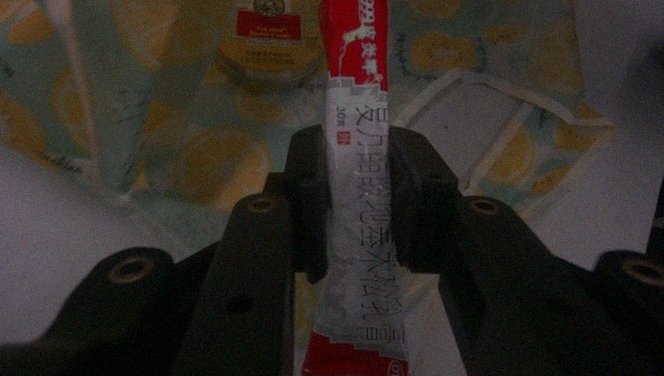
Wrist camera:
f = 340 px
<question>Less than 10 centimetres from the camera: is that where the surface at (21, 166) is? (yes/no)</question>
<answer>no</answer>
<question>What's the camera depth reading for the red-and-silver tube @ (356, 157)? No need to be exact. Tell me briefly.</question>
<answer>About 9 centimetres from the camera.</answer>
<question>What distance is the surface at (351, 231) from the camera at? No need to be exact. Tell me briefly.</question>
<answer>Roughly 9 centimetres.</answer>
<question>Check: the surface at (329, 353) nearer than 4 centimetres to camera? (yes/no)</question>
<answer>no</answer>
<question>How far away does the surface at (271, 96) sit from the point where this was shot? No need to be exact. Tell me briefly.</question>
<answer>20 centimetres or so.</answer>
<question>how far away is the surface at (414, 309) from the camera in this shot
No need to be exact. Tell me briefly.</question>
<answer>The surface at (414, 309) sits about 18 centimetres away.</answer>
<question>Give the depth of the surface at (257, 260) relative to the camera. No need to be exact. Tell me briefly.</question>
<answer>6 centimetres.</answer>
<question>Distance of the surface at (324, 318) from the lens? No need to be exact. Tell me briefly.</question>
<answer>About 9 centimetres.</answer>
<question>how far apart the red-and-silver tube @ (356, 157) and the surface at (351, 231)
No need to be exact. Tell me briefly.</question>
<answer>I'd say 2 centimetres.</answer>
